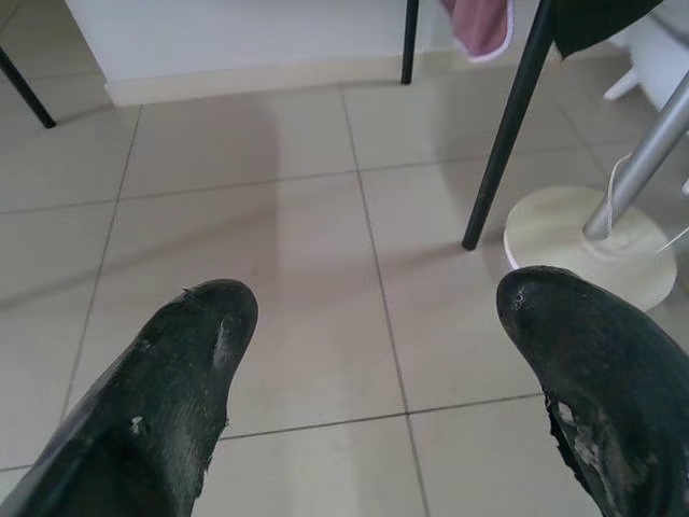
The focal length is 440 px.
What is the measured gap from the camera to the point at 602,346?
0.227 feet

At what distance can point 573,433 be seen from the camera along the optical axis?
76 mm

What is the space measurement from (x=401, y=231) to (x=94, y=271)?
0.641 meters

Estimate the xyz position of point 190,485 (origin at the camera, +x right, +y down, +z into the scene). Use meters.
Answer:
(-0.025, 0.037, 0.068)

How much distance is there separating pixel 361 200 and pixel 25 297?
717mm

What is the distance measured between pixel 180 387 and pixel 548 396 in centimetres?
6.9

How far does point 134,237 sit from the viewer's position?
929 millimetres

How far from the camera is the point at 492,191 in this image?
73.6 cm

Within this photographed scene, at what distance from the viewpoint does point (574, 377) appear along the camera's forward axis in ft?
0.244

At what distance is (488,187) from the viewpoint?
28.80 inches

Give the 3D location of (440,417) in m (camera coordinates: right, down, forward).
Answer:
(0.155, 0.275, 0.707)

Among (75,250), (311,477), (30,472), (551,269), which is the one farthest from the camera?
(75,250)

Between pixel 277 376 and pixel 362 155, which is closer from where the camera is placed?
pixel 277 376

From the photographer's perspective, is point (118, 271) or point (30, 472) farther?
point (118, 271)

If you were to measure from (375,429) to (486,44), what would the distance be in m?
0.589

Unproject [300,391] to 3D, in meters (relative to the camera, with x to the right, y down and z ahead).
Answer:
(-0.078, 0.242, 0.738)

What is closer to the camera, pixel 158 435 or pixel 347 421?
pixel 158 435

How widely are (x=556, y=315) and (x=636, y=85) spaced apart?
1378mm

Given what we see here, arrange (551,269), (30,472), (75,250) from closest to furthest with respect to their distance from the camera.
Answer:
(30,472) < (551,269) < (75,250)

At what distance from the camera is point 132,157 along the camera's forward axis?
107.4 cm

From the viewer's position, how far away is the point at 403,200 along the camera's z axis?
3.167ft

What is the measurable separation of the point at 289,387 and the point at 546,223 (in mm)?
589

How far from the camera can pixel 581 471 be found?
2.87 inches
